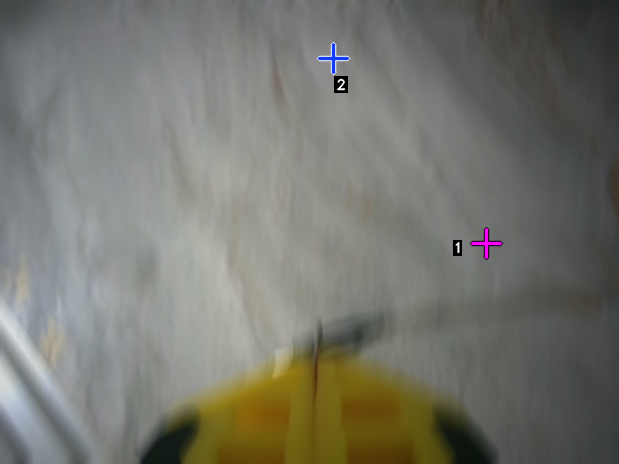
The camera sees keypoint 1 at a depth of 5.5 in.
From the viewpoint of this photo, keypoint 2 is 6.2 in away.
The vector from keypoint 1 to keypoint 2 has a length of 3.8 in.
